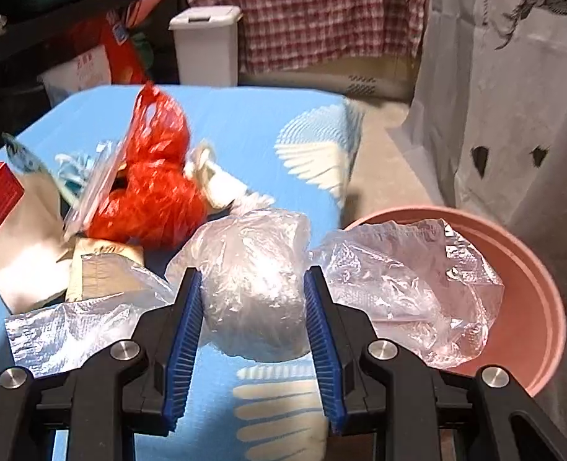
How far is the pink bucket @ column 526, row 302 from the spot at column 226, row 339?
0.364m
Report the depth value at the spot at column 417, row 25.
It's 1.050m away.
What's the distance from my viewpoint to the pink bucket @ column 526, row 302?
Depth: 0.349m.
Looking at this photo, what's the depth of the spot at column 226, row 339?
Roughly 0.126m.
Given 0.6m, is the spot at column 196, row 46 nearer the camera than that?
no
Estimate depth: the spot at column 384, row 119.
Roughly 1.230m from the viewpoint.
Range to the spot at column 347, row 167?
It's roughly 0.431m from the lens.
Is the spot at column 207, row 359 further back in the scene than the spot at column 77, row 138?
no
